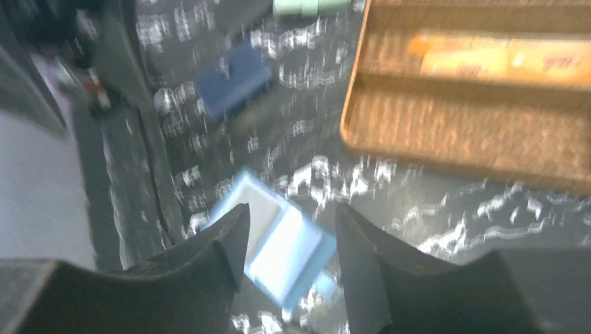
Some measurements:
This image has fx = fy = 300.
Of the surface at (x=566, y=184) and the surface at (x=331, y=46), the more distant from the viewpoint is the surface at (x=331, y=46).
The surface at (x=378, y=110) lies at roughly 0.37 m from the camera.
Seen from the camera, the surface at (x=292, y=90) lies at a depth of 0.41 m.
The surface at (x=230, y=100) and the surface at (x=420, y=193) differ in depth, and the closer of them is the surface at (x=420, y=193).
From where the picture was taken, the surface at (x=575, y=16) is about 0.30 m away.
